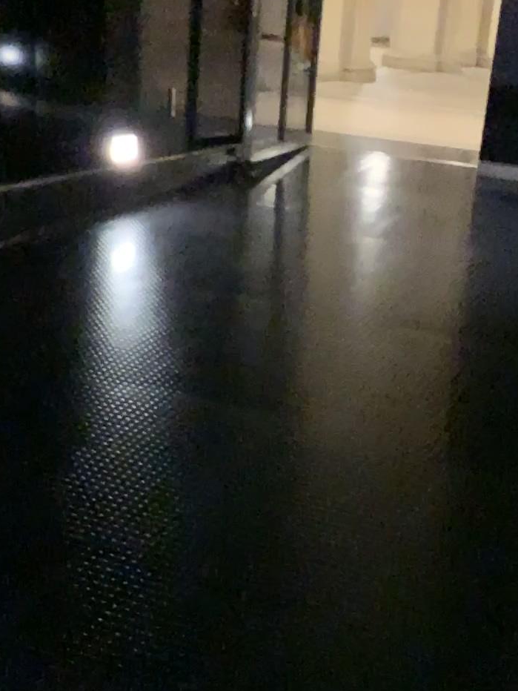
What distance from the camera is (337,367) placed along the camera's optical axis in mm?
4451

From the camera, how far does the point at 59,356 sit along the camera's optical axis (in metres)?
4.46

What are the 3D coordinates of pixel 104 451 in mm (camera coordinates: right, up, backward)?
(-484, -330, -3699)

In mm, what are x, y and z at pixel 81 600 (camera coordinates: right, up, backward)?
(-434, -625, -2873)

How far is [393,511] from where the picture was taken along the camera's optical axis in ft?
11.1

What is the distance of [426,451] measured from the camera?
3802 millimetres

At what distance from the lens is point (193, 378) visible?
4311mm

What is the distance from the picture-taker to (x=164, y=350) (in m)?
4.56

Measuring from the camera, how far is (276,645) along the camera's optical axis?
2.73 m

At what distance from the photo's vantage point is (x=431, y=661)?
8.86 ft

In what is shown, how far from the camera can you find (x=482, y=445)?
3.85 metres
